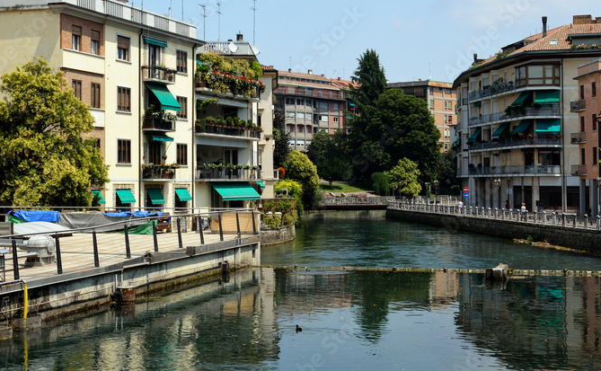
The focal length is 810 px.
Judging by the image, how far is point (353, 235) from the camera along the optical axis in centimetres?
6895

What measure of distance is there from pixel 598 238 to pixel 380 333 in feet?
96.4

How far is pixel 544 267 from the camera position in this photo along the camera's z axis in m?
44.3

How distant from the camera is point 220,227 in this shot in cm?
3920

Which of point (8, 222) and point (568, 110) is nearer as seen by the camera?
point (8, 222)

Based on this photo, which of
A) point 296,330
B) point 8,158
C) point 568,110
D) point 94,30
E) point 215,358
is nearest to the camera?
point 215,358

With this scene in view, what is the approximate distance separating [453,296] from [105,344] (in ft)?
52.6

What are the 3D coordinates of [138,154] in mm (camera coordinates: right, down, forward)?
(-10115, -1966, 50327)

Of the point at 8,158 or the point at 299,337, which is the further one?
the point at 8,158

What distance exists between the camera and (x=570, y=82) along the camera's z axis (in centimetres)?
7989

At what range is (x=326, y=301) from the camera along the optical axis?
105 ft

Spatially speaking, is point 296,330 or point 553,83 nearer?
point 296,330

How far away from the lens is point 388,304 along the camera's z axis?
31.6m

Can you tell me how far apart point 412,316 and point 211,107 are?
36.6m

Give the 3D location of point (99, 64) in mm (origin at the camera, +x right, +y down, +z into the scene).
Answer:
(-11663, -7033, 46464)

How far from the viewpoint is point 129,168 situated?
162 ft

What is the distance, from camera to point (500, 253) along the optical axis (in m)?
52.7

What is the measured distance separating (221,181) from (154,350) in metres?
38.0

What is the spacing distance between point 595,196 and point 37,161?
52077 mm

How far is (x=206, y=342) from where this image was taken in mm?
23442

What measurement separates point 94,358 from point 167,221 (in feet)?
74.4

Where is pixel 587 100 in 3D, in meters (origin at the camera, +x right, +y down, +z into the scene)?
(25.10, -7.50, 73.03)

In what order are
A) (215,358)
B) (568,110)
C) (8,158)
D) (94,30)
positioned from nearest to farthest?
(215,358) < (8,158) < (94,30) < (568,110)
